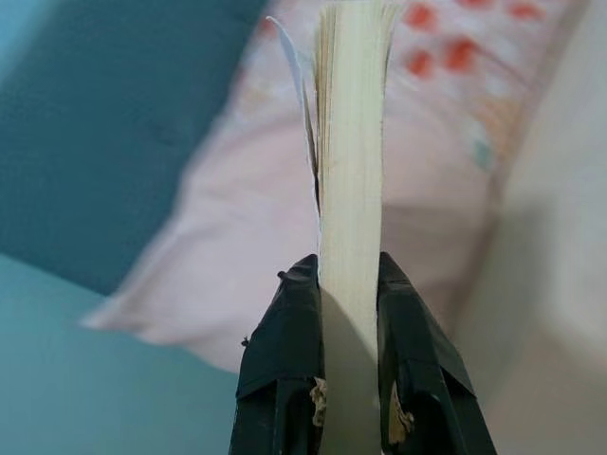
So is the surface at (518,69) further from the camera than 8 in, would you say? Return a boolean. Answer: True
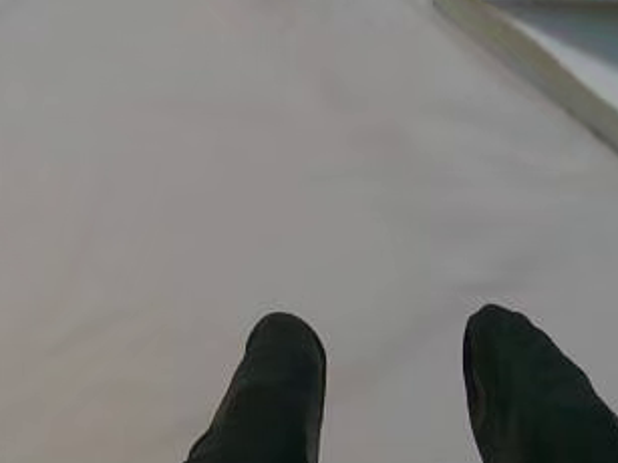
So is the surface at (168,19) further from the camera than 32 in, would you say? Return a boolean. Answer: False
